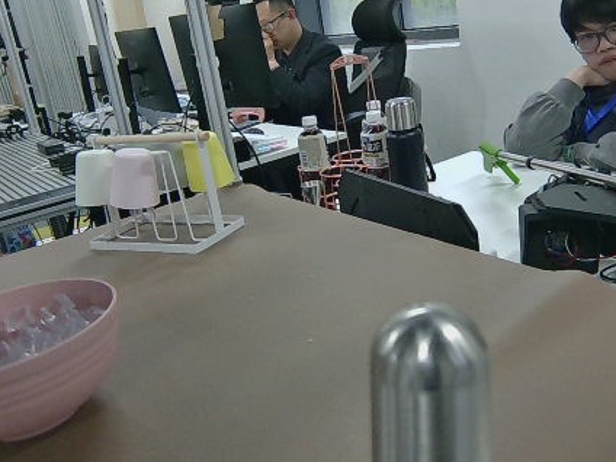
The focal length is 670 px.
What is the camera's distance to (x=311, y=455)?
0.55m

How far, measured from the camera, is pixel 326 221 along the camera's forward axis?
3.581 feet

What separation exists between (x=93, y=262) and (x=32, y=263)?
0.395 ft

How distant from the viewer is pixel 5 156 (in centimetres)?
241.9

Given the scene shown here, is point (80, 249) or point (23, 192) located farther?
point (23, 192)

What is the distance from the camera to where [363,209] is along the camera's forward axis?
115.6cm

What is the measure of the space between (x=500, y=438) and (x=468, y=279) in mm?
292

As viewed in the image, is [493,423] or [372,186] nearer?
[493,423]

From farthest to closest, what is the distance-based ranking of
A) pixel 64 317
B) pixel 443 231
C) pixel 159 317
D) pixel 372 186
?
1. pixel 372 186
2. pixel 443 231
3. pixel 159 317
4. pixel 64 317

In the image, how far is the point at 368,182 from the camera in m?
1.13

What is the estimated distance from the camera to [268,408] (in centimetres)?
62.2

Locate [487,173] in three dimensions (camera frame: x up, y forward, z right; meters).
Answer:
(0.134, 1.537, 0.419)

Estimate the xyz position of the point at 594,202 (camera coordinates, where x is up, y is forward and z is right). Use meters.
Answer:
(0.039, 0.906, 0.400)

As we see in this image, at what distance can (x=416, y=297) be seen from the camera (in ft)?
2.55

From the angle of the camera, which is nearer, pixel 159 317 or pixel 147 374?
pixel 147 374

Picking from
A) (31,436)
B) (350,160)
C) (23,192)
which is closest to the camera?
(31,436)

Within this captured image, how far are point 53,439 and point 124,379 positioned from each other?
97 millimetres

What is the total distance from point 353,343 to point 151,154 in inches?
20.44

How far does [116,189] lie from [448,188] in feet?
2.41

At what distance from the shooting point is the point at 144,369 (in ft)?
2.41

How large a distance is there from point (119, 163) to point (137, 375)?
0.43m

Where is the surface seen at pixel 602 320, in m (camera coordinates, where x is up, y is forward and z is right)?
(-0.090, 0.651, 0.292)

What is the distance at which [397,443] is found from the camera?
0.12m
